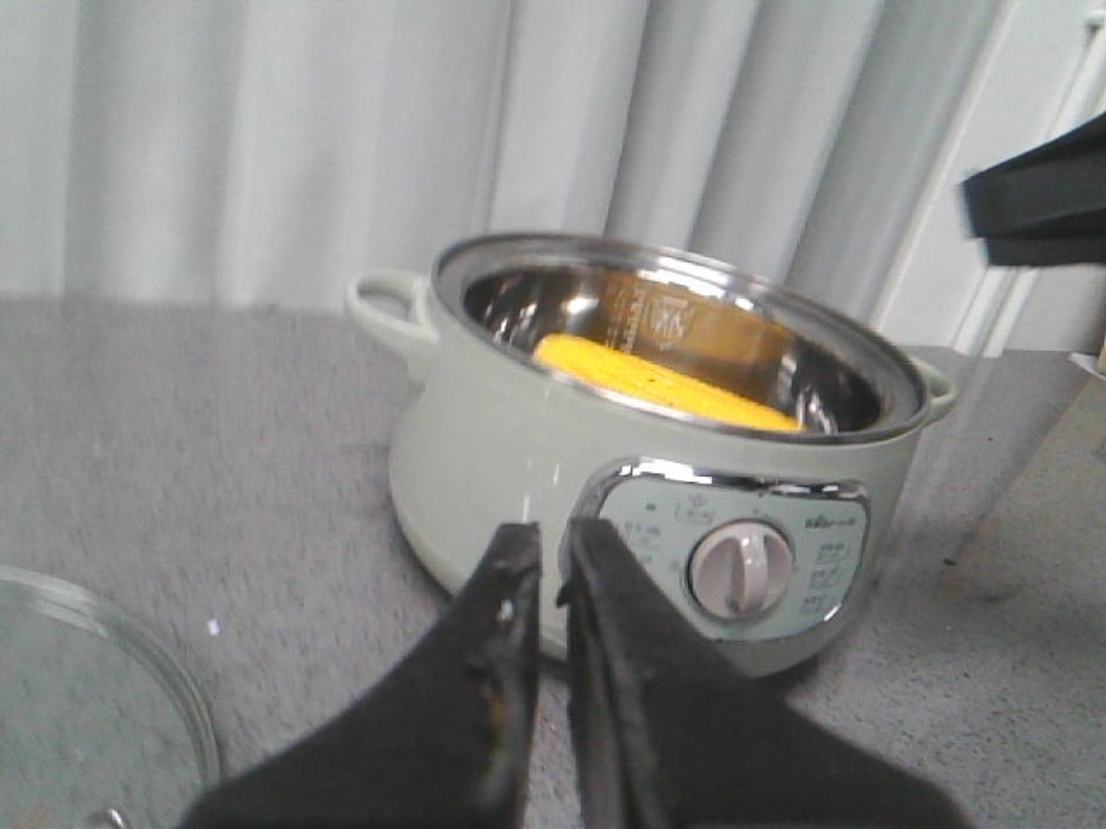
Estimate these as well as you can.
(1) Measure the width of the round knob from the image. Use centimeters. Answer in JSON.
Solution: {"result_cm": 4.0}
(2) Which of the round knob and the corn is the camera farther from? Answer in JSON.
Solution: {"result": "corn"}
